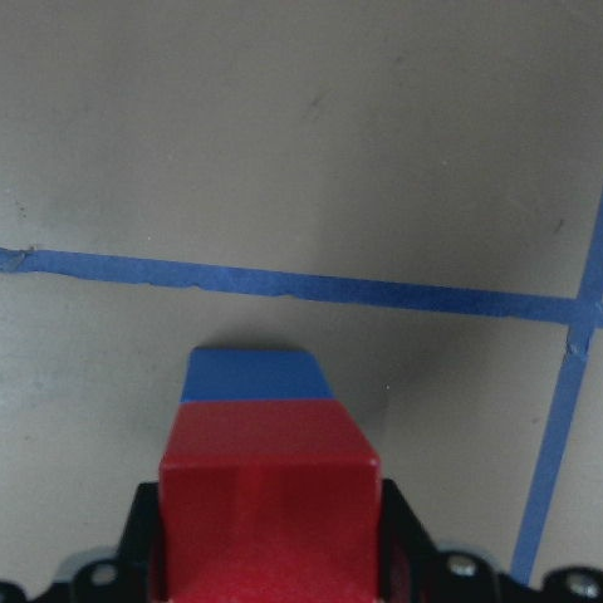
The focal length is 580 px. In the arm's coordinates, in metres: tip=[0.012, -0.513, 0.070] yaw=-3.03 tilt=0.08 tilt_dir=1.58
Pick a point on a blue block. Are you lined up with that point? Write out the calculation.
Blue block: pixel (255, 374)
Going straight down, the gripper lands at: (265, 515)
Gap right in the image ≈ 0.000 m
Gap up in the image ≈ 0.025 m
Image right, in the arm's axes = (cos(yaw), sin(yaw)) = (cos(-3.03), sin(-3.03)) = (-0.994, -0.111)
Image up, in the arm's axes = (-sin(yaw), cos(yaw)) = (0.111, -0.994)
Move = gap right × image right + gap up × image up = 0.000 × (-0.994, -0.111) + 0.025 × (0.111, -0.994) = (0.003, -0.025) m
Goal = tip + move = (0.012, -0.513) + (0.003, -0.025) = (0.015, -0.538) m
Length of the move = √(0.003² + (-0.025)²) = 0.025 m
Lined up (within 0.02 m)? 0.025 ≥ 0.02, so no
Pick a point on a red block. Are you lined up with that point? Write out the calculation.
Red block: pixel (269, 483)
Going straight down, the gripper lands at: (265, 515)
Gap right in the image ≈ -0.001 m
Gap up in the image ≈ 0.020 m
Image right, in the arm's axes = (cos(yaw), sin(yaw)) = (cos(-3.03), sin(-3.03)) = (-0.994, -0.111)
Image up, in the arm's axes = (-sin(yaw), cos(yaw)) = (0.111, -0.994)
Move = gap right × image right + gap up × image up = -0.001 × (-0.994, -0.111) + 0.020 × (0.111, -0.994) = (0.003, -0.020) m
Goal = tip + move = (0.012, -0.513) + (0.003, -0.020) = (0.015, -0.533) m
Length of the move = √(0.003² + (-0.020)²) = 0.02022 m
Lined up (within 0.02 m)? 0.02022 ≥ 0.02, so no
